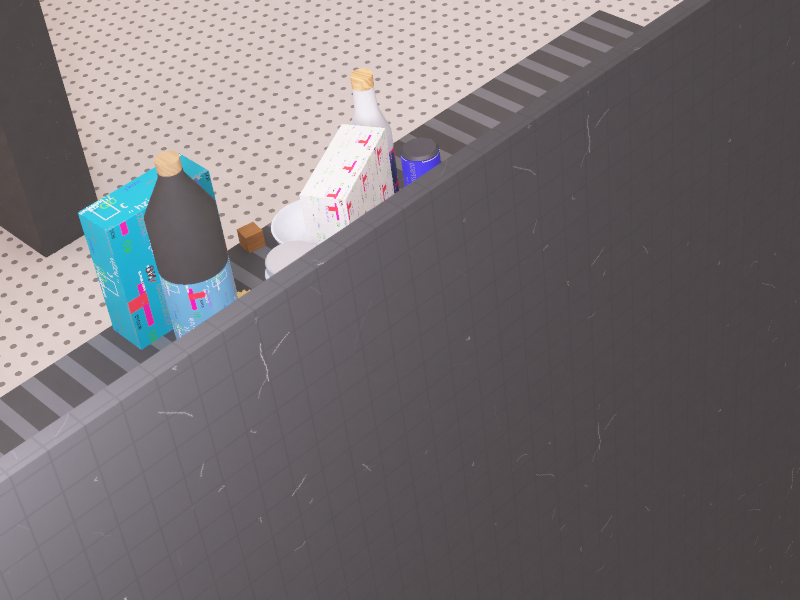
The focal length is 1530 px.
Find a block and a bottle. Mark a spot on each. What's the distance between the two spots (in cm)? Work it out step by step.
Block: at (251, 237), depth ≈ 212.3 cm
Bottle: at (187, 246), depth ≈ 181.0 cm
Difference across the image ≈ 5.1 cm
Depth difference = 212.3 - 181.0 = 31.3 cm
Straight-line distance = √(difference across the image² + depth difference²) = √(5.1² + 31.3²) = 31.7 cm
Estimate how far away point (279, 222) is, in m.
2.140
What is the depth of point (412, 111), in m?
3.876
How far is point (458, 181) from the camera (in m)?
1.226
